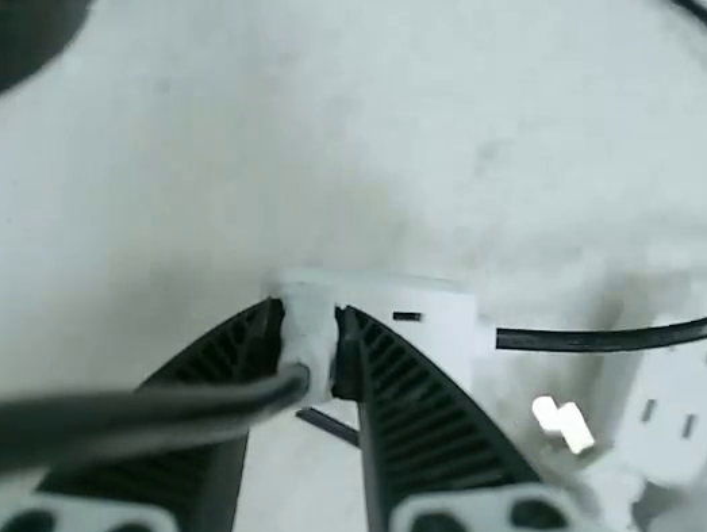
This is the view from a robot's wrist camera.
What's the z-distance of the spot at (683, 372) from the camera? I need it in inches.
6.9 in
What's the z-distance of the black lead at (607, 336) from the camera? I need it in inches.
6.6 in
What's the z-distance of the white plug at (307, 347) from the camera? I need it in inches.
4.8 in
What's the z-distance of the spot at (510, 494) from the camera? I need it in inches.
3.2 in
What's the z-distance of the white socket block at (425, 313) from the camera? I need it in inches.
5.7 in
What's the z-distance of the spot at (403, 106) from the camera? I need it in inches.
7.7 in
